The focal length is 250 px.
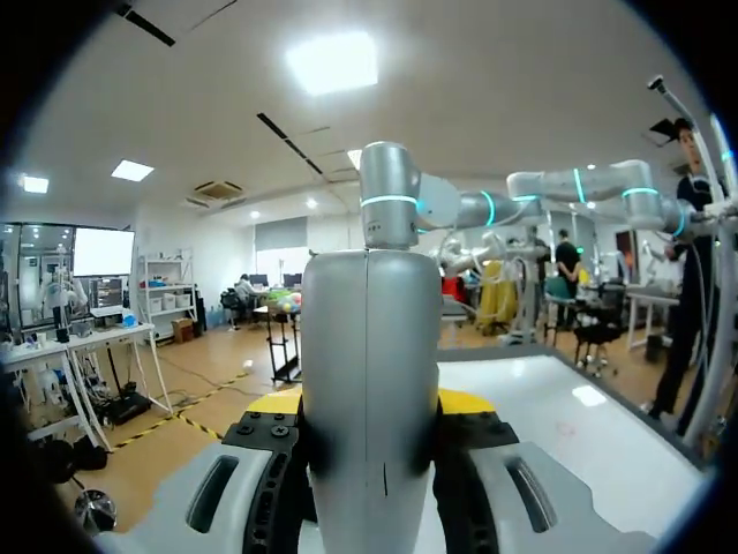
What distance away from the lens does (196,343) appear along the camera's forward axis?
320.3 cm

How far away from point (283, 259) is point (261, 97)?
4.104 m

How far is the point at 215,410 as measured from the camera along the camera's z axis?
4.849ft

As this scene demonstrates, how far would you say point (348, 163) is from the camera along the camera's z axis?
3.204 m

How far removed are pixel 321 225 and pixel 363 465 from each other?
5454mm

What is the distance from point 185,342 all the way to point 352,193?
13.386 feet

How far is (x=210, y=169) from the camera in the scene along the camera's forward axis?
100.91 inches

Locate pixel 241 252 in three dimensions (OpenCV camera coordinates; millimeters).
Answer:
(-3181, -802, 5192)

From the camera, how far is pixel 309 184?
385.3 cm

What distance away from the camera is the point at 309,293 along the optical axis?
7.9 centimetres

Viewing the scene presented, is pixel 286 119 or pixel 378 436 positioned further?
pixel 286 119

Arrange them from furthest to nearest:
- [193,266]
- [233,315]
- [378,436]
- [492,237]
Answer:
[233,315]
[193,266]
[492,237]
[378,436]

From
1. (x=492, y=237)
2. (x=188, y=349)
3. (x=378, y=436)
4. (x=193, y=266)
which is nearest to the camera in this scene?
(x=378, y=436)

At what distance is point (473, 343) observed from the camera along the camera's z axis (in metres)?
3.165

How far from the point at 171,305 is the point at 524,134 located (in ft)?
19.632

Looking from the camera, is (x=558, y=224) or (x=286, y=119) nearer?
(x=286, y=119)

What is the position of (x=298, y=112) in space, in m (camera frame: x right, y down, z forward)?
(-0.755, -1.705, 1.877)

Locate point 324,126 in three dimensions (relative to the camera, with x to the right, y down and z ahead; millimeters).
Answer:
(-543, -1725, 2201)

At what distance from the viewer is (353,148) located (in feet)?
9.079

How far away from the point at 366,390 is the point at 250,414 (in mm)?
46

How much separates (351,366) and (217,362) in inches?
128.83

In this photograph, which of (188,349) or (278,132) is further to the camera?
(188,349)

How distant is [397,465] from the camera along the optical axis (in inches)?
2.70
